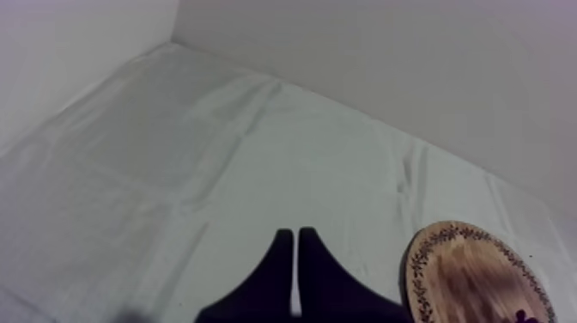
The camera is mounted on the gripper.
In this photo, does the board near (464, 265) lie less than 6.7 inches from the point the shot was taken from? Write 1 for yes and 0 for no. 0
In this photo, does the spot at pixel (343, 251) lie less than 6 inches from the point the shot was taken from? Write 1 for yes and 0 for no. 0
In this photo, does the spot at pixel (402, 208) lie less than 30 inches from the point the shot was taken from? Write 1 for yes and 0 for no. 1
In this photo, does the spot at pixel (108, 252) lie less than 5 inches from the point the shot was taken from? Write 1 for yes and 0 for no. 0
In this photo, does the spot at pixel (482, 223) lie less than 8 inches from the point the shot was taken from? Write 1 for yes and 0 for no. 0
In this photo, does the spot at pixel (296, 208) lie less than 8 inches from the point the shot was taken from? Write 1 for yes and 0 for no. 0
